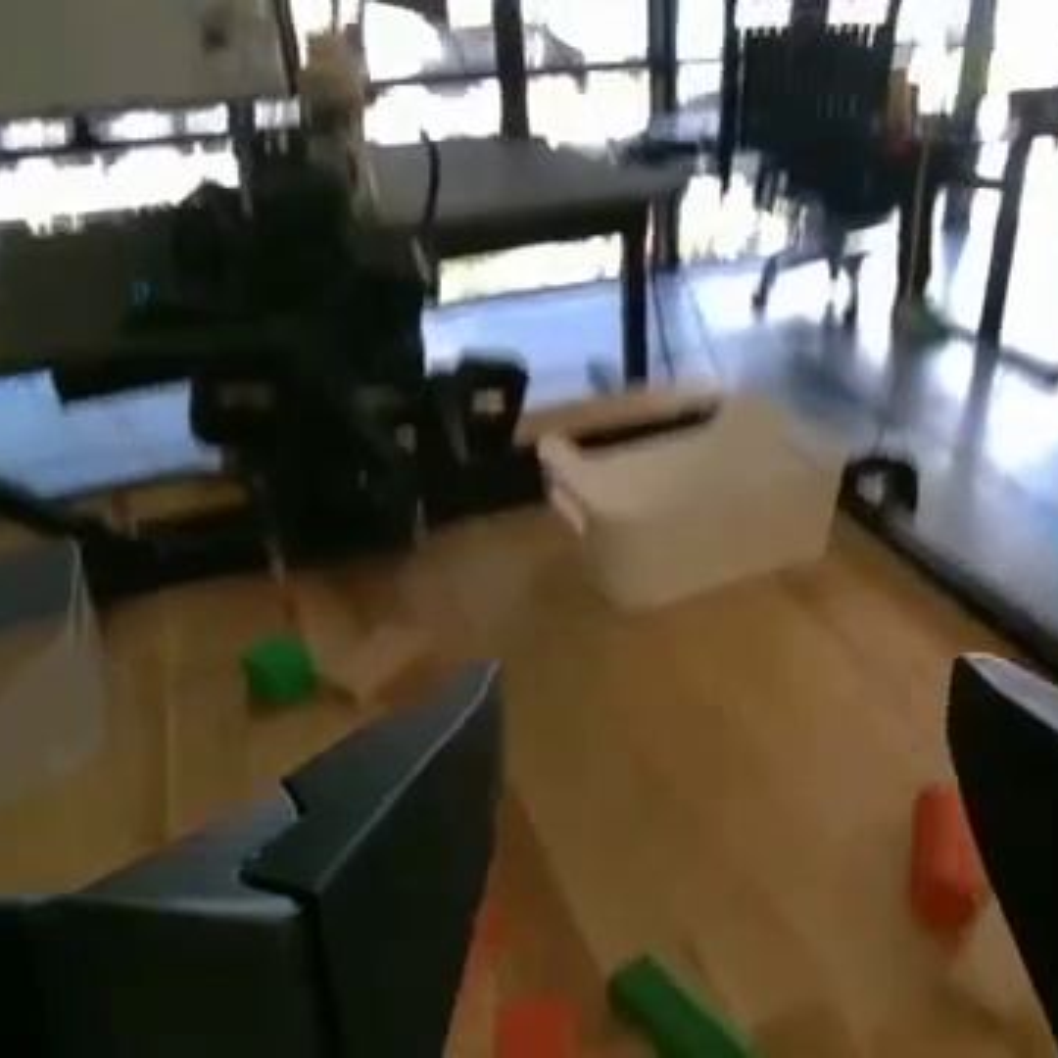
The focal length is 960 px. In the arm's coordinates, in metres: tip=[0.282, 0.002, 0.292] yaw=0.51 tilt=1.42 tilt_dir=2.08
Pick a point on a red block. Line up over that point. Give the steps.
Red block: at (944, 862)
Going straight down, the gripper lands: below the picture
Gap right in the picture ≈ 0.113 m
Gap up in the picture ≈ 0.224 m
Picture right, in the arm's axes = (cos(yaw), sin(yaw)) = (cos(0.51), sin(0.51)) = (0.873, 0.488)
Picture up, in the arm's axes = (-sin(yaw), cos(yaw)) = (-0.488, 0.873)
Move = gap right × picture right + gap up × picture up = 0.113 × (0.873, 0.488) + 0.224 × (-0.488, 0.873) = (-0.011, 0.251) m
Target = tip + move = (0.282, 0.002) + (-0.011, 0.251) = (0.271, 0.253) m
Length of the move = √((-0.011)² + 0.251²) = 0.251 m
Lined up to begin with (within 0.02 m)? 0.251 ≥ 0.02, so no
